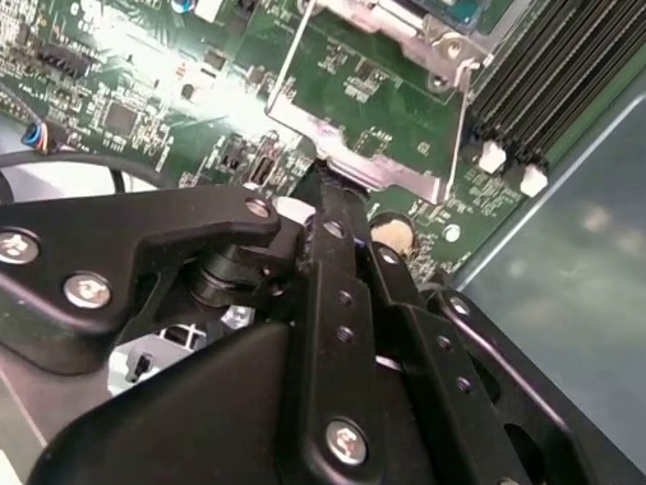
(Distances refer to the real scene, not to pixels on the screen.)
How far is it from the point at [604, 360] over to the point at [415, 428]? Around 23.1 centimetres.
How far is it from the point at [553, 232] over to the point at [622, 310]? Around 7.5 centimetres.
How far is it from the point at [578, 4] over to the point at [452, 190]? Around 8.0 centimetres.
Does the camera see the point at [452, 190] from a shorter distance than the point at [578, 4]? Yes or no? no
